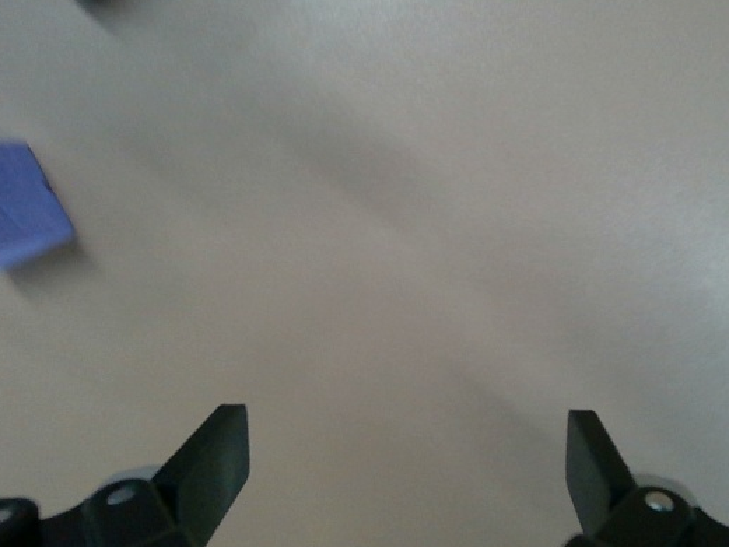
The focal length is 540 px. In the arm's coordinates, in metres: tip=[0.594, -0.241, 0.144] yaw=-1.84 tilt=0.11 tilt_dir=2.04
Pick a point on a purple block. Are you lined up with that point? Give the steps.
Purple block: pixel (28, 220)
Spot straight below the gripper: (445, 298)
Error right in the image ~ -0.231 m
Error up in the image ~ 0.052 m
Image right, in the arm's axes = (cos(yaw), sin(yaw)) = (cos(-1.84), sin(-1.84)) = (-0.266, -0.964)
Image up, in the arm's axes = (-sin(yaw), cos(yaw)) = (0.964, -0.266)
Move = error right * image right + error up * image up = -0.231 * (-0.266, -0.964) + 0.052 * (0.964, -0.266) = (0.112, 0.209) m
Goal = tip + move = (0.594, -0.241) + (0.112, 0.209) = (0.706, -0.032) m
Length of the move = sqrt(0.112**2 + 0.209**2) = 0.237 m
Lined up (within 0.02 m)? 0.237 >= 0.02, so no
